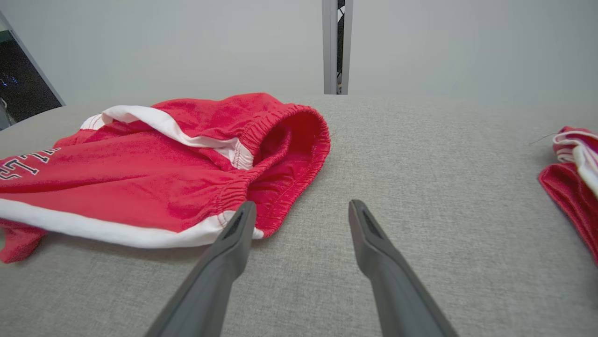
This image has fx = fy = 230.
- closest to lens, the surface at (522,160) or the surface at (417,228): the surface at (417,228)
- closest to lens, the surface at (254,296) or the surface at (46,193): the surface at (254,296)
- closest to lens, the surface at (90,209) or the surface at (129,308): the surface at (129,308)
